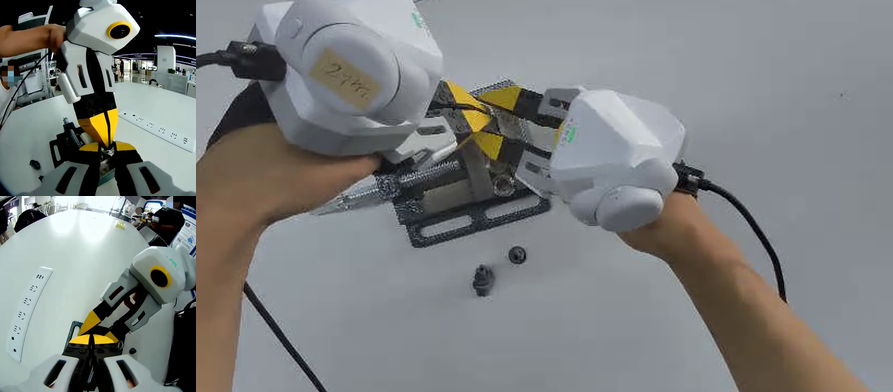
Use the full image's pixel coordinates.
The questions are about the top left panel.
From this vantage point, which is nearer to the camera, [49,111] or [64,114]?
[64,114]

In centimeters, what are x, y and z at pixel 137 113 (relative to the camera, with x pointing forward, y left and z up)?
(29.2, -14.5, -5.8)

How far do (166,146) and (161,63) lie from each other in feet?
15.048

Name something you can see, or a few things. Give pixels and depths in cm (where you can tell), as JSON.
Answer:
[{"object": "vise", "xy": [71, 135], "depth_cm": 17.0}, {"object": "glass vial", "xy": [107, 152]}]

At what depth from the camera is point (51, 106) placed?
1.353 feet

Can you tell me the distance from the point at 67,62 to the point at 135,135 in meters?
0.218

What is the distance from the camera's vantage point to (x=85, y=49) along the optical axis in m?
0.091

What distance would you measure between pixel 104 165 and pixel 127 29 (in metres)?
0.170

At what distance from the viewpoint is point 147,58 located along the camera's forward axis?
446.6cm

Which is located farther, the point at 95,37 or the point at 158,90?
the point at 158,90

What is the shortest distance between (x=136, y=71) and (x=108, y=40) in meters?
5.682

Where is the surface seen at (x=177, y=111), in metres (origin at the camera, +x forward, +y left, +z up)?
(0.253, -0.339, -0.059)

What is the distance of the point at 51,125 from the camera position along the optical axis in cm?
25.8

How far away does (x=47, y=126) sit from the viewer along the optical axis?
252 millimetres

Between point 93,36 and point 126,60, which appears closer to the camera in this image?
point 93,36

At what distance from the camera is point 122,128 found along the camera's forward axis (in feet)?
0.747

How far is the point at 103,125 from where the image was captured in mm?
93

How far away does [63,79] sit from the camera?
0.077 m
